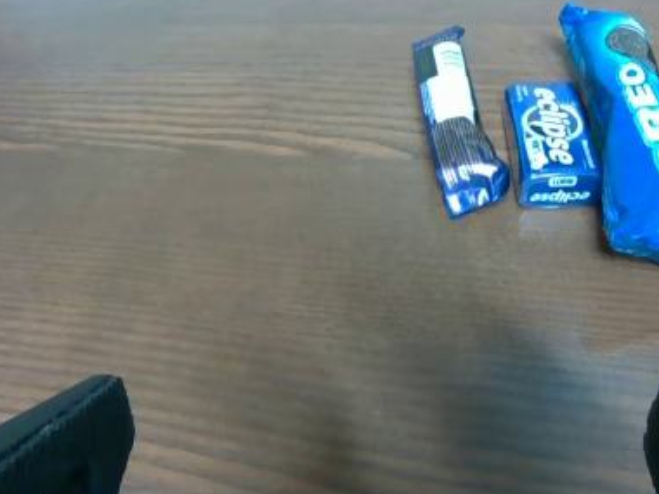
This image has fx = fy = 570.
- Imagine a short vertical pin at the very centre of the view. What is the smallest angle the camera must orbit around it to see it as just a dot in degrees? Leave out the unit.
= 39
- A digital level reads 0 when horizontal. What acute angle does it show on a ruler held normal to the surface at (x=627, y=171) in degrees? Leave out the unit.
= 54
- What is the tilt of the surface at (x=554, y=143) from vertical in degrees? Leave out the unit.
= 89
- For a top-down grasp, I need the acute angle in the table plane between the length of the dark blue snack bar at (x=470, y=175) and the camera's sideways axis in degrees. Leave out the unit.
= 87
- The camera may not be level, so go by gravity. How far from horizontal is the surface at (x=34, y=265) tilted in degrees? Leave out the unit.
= 0
